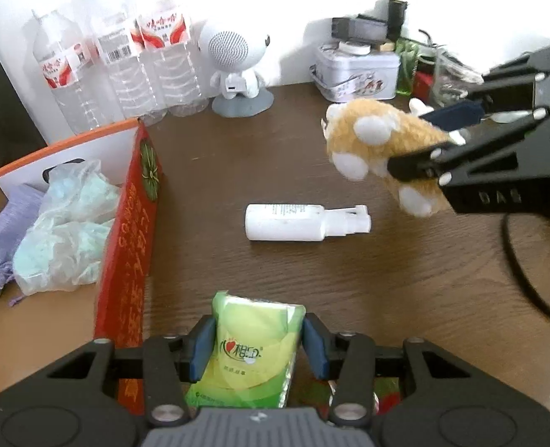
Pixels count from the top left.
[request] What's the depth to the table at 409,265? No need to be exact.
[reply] Approximately 23 centimeters.
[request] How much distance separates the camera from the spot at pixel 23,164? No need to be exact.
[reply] Approximately 27 centimeters.
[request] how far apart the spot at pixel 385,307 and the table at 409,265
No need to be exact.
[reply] Approximately 4 centimeters.
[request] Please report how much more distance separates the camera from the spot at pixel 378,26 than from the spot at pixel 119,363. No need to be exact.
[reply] Approximately 25 centimeters.
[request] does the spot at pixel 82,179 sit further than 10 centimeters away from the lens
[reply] Yes.
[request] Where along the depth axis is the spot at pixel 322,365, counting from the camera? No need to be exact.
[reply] Approximately 10 centimeters.
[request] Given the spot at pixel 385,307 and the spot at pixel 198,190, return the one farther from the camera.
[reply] The spot at pixel 198,190.
